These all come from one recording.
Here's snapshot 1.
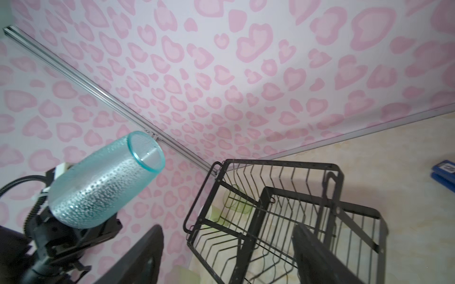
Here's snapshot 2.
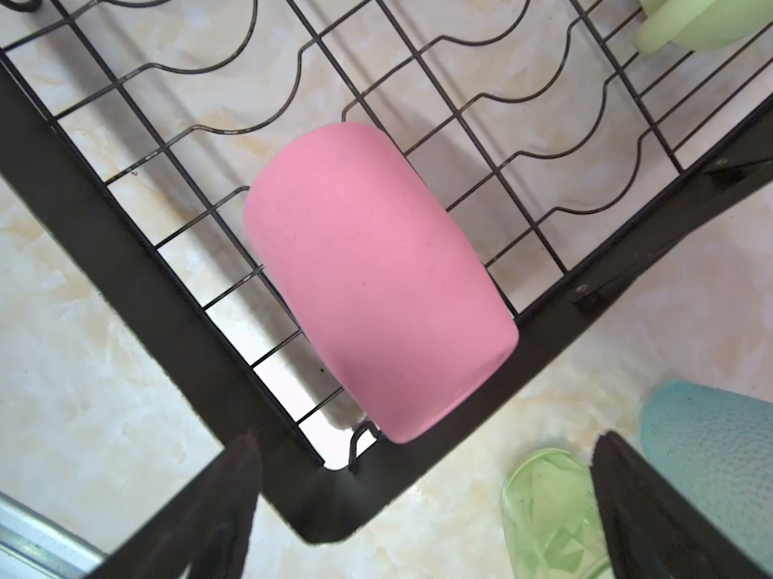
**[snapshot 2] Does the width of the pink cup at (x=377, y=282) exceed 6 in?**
nope

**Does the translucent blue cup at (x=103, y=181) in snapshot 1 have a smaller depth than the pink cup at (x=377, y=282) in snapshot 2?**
nope

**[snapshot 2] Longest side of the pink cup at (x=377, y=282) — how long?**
4.2 in

